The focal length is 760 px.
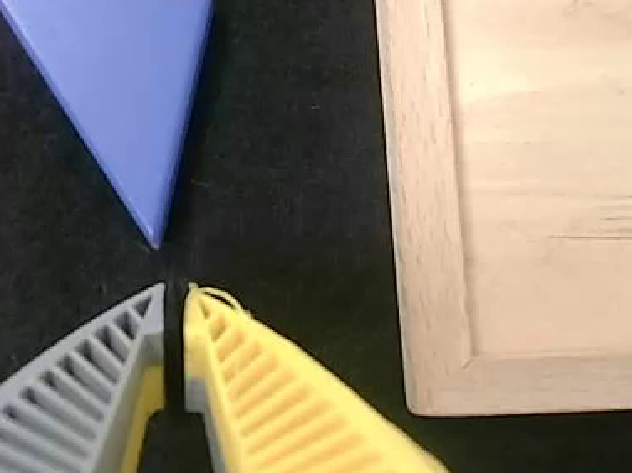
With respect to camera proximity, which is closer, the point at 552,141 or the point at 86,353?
the point at 86,353

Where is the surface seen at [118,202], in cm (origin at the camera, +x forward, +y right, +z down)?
(13.8, -3.6, -0.6)

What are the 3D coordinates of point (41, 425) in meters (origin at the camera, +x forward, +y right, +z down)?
(0.094, -0.034, 0.024)

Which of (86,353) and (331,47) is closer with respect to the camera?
(86,353)

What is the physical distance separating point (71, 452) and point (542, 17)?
0.111 m

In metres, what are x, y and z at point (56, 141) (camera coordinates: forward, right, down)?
(0.138, -0.049, -0.018)

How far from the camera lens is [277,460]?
0.092m

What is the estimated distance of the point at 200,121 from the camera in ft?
0.459

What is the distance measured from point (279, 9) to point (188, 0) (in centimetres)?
1.9

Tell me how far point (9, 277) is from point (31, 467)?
59mm

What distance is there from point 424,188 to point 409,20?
3.0 centimetres

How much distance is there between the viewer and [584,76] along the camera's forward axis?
0.145 m

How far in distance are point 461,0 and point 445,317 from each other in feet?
0.190

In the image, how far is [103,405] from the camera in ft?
0.325

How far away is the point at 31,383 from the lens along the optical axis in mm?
101

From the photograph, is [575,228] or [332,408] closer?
[332,408]

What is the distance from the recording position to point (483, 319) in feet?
0.462

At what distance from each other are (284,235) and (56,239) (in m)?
0.042

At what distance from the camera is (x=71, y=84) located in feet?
0.427

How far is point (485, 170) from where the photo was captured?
142 millimetres

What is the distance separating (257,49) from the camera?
14.2 cm
